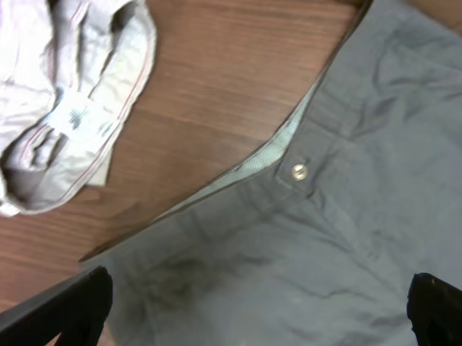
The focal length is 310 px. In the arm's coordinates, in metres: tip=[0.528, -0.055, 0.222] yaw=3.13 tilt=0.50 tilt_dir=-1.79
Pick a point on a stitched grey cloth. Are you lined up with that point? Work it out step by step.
Stitched grey cloth: pixel (276, 264)
Spot straight below the gripper: (236, 215)
Error right in the image ≈ 0.043 m
Error up in the image ≈ -0.051 m
Image right, in the arm's axes = (cos(yaw), sin(yaw)) = (cos(3.13), sin(3.13)) = (-1.000, 0.012)
Image up, in the arm's axes = (-sin(yaw), cos(yaw)) = (-0.012, -1.000)
Move = error right * image right + error up * image up = 0.043 * (-1.000, 0.012) + (-0.051) * (-0.012, -1.000) = (-0.042, 0.052) m
Target = tip + move = (0.528, -0.055) + (-0.042, 0.052) = (0.486, -0.003) m
Length of the move = sqrt((-0.042)^2 + 0.052^2) = 0.067 m
Lined up (within 0.02 m)? 0.067 >= 0.02, so no
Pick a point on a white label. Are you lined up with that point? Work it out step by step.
White label: pixel (78, 116)
Spot straight below the gripper: (236, 215)
Error right in the image ≈ -0.144 m
Error up in the image ≈ 0.091 m
Image right, in the arm's axes = (cos(yaw), sin(yaw)) = (cos(3.13), sin(3.13)) = (-1.000, 0.012)
Image up, in the arm's axes = (-sin(yaw), cos(yaw)) = (-0.012, -1.000)
Move = error right * image right + error up * image up = -0.144 * (-1.000, 0.012) + 0.091 * (-0.012, -1.000) = (0.143, -0.093) m
Target = tip + move = (0.528, -0.055) + (0.143, -0.093) = (0.671, -0.148) m
Length of the move = sqrt(0.143^2 + (-0.093)^2) = 0.171 m
Lined up (within 0.02 m)? 0.171 >= 0.02, so no
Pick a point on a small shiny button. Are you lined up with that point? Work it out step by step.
Small shiny button: pixel (300, 169)
Spot straight below the gripper: (236, 215)
Error right in the image ≈ 0.066 m
Error up in the image ≈ 0.048 m
Image right, in the arm's axes = (cos(yaw), sin(yaw)) = (cos(3.13), sin(3.13)) = (-1.000, 0.012)
Image up, in the arm's axes = (-sin(yaw), cos(yaw)) = (-0.012, -1.000)
Move = error right * image right + error up * image up = 0.066 * (-1.000, 0.012) + 0.048 * (-0.012, -1.000) = (-0.067, -0.047) m
Target = tip + move = (0.528, -0.055) + (-0.067, -0.047) = (0.461, -0.102) m
Length of the move = sqrt((-0.067)^2 + (-0.047)^2) = 0.082 m
Lined up (within 0.02 m)? 0.082 >= 0.02, so no
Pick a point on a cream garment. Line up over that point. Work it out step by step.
Cream garment: pixel (54, 61)
Spot straight below the gripper: (236, 215)
Error right in the image ≈ -0.160 m
Error up in the image ≈ 0.136 m
Image right, in the arm's axes = (cos(yaw), sin(yaw)) = (cos(3.13), sin(3.13)) = (-1.000, 0.012)
Image up, in the arm's axes = (-sin(yaw), cos(yaw)) = (-0.012, -1.000)
Move = error right * image right + error up * image up = -0.160 * (-1.000, 0.012) + 0.136 * (-0.012, -1.000) = (0.158, -0.138) m
Target = tip + move = (0.528, -0.055) + (0.158, -0.138) = (0.686, -0.193) m
Length of the move = sqrt(0.158^2 + (-0.138)^2) = 0.210 m
Lined up before moving (within 0.02 m)? 0.210 >= 0.02, so no
